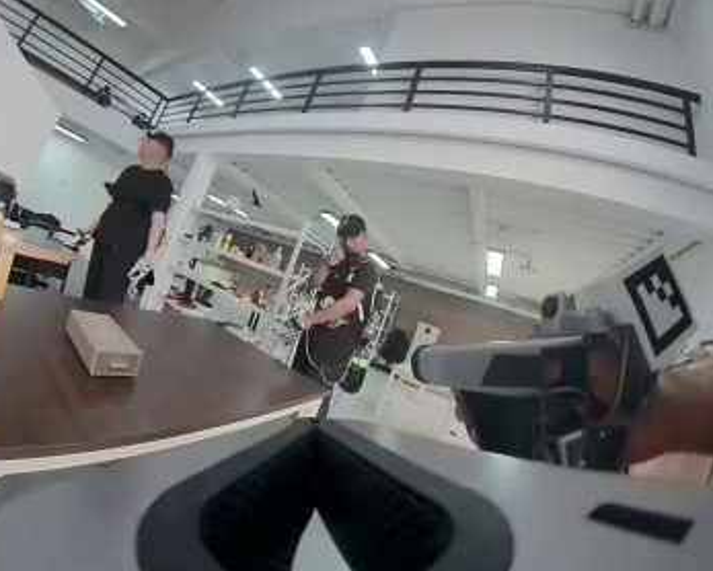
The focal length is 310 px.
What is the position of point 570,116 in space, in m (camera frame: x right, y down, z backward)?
(1.910, -1.421, -2.281)

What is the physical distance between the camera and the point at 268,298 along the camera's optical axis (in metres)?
3.160

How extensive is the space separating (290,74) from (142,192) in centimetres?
285.0

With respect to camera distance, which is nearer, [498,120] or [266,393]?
[266,393]

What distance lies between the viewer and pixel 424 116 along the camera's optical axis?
2.428 meters

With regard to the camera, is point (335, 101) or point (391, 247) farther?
point (391, 247)

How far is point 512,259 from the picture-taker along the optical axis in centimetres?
369.9

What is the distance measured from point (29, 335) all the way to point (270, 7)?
20.009 ft

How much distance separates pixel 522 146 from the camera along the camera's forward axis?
214.8 cm

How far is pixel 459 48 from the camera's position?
2.800m

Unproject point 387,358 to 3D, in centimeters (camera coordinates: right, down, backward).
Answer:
(71.2, 165.3, -704.2)

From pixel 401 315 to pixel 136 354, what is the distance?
6614mm

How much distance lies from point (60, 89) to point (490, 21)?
610.6 cm

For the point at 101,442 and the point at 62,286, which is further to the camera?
the point at 62,286

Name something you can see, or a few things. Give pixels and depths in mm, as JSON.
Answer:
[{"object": "box", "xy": [101, 341], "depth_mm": 575}]

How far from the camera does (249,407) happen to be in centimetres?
78.3

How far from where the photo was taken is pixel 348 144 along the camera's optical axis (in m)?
2.718

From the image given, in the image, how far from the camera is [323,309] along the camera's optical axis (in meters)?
1.811
